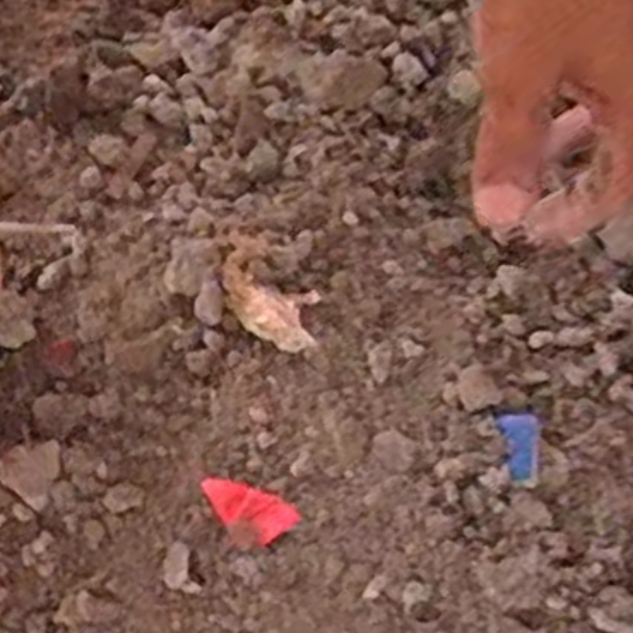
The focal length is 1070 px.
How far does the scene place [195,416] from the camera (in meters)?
0.502

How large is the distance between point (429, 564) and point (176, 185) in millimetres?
230

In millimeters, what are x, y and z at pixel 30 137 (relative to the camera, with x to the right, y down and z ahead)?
(-153, -95, 564)

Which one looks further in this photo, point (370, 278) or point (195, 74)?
point (195, 74)

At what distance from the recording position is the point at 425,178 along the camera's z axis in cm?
56.2

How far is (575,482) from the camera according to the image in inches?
19.55

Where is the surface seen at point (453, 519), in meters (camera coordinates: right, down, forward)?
(0.059, 0.090, 0.481)

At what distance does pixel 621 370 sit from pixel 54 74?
33.2 centimetres

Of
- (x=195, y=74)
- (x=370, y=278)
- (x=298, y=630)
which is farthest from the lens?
(x=195, y=74)

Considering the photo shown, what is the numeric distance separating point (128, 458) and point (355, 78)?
0.246 metres

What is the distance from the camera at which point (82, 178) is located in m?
0.557

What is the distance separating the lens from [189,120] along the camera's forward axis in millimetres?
573

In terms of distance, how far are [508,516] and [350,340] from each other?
109 millimetres

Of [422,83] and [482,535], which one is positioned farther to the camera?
[422,83]

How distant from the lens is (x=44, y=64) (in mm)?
588

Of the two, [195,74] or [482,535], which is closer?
[482,535]

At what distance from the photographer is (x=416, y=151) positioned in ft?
1.872

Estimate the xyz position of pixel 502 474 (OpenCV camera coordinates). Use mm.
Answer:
(82, 71, 491)

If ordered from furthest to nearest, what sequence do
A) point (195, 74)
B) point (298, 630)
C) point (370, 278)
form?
point (195, 74) → point (370, 278) → point (298, 630)

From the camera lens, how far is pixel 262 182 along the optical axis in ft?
1.826

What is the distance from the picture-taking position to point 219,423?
50.1cm

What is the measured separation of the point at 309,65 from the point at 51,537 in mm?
290

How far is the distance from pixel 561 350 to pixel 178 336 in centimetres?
18.4
